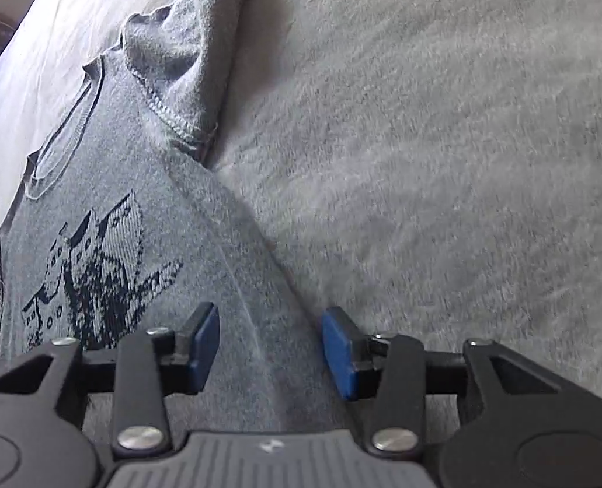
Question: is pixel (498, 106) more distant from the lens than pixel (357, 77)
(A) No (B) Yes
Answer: A

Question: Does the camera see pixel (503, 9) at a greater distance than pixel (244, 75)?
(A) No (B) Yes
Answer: A

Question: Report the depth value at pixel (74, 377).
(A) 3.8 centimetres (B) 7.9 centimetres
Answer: B

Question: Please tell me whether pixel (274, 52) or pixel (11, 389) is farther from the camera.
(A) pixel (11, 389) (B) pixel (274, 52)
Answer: B

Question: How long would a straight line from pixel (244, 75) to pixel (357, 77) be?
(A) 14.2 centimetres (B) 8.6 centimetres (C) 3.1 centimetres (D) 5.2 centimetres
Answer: B

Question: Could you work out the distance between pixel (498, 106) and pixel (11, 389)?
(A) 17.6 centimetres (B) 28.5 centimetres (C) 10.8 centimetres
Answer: A

